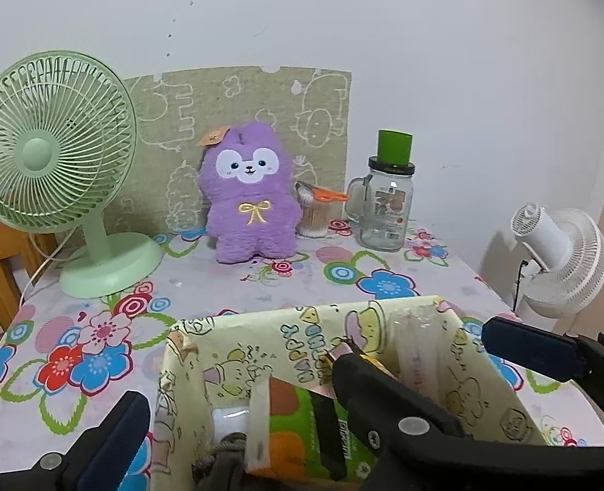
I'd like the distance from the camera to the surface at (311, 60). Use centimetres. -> Its depth is about 47.9 cm.
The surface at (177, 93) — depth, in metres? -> 0.449 m.
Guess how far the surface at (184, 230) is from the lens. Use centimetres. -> The surface at (184, 230) sits about 54.7 cm away.
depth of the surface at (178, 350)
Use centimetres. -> Roughly 16.8 cm from the viewpoint.
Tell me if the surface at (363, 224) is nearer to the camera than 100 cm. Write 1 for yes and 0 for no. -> 1
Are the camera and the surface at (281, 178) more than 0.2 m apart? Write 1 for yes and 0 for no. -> 1
